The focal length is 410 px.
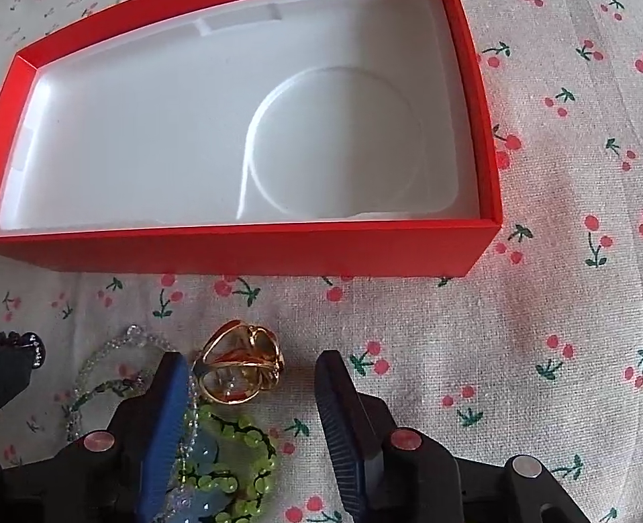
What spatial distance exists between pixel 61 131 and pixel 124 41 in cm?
4.4

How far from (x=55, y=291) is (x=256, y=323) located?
0.101m

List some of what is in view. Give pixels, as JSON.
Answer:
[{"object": "red box", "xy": [238, 248]}, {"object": "silver-toned chain", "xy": [111, 376]}, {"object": "gold ring", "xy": [241, 366]}, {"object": "green beaded bracelet", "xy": [243, 464]}]

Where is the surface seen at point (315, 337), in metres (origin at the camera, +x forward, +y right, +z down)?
(0.132, -0.002, 0.024)

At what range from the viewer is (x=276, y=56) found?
4.72 inches

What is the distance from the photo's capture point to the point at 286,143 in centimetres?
11.6

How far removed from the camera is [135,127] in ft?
0.417

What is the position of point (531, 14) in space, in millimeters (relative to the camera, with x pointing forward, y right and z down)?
(135, 93, -101)

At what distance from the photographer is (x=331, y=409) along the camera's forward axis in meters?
0.094

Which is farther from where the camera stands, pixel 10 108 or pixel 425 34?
pixel 10 108

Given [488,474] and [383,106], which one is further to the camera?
[383,106]

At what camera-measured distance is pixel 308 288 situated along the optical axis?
0.137m

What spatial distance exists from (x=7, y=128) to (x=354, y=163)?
14.3cm

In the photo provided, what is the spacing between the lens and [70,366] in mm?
148

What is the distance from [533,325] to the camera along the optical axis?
115mm

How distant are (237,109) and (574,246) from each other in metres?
0.117

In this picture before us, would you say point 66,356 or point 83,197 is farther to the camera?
point 66,356

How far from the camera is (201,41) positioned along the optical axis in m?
0.126
